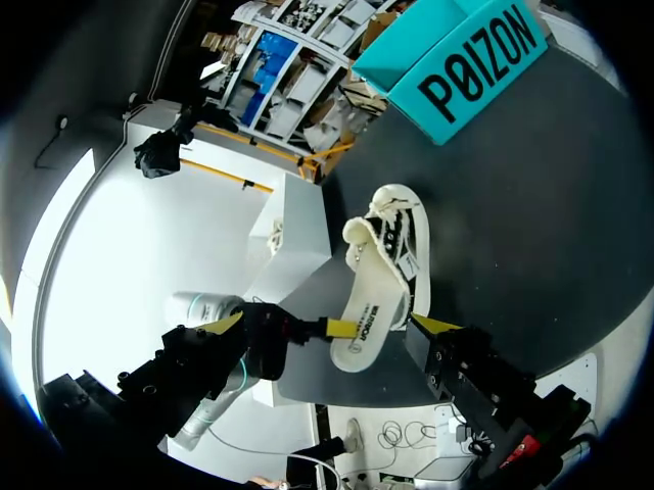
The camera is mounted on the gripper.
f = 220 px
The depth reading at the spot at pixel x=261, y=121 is 2.28 meters.
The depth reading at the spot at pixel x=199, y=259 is 1.50 meters.
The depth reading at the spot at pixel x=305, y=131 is 2.40 meters.
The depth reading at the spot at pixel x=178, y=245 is 1.43 meters.
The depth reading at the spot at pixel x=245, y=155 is 2.08 meters.
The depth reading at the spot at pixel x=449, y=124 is 0.30 meters.
